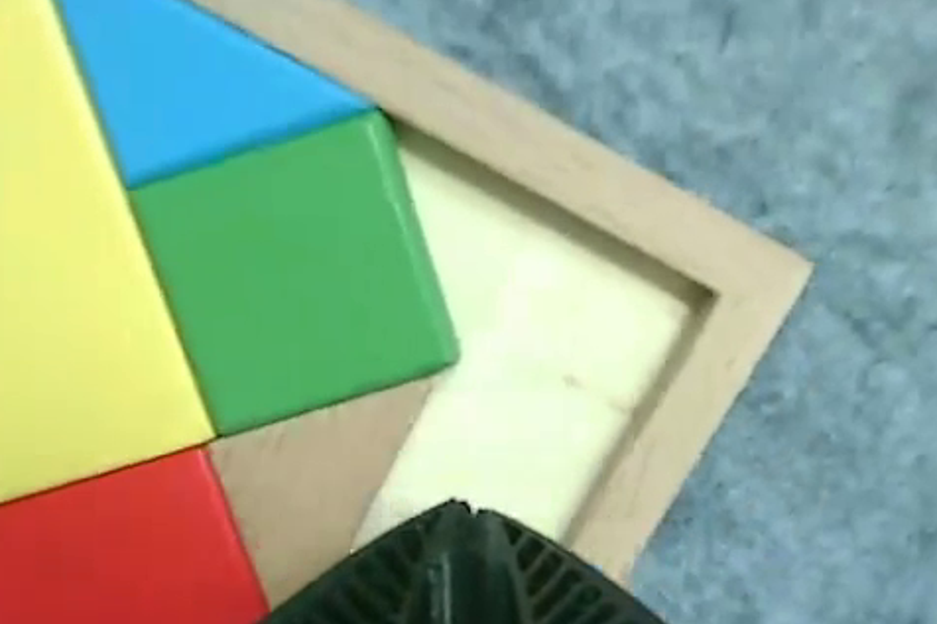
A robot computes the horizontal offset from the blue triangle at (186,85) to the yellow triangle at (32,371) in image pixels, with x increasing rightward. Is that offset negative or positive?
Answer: negative
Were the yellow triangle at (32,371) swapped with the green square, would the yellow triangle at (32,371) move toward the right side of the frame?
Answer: yes
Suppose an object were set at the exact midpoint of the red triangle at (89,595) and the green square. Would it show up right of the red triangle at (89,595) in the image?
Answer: yes
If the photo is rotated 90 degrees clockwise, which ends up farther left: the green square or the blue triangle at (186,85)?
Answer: the green square
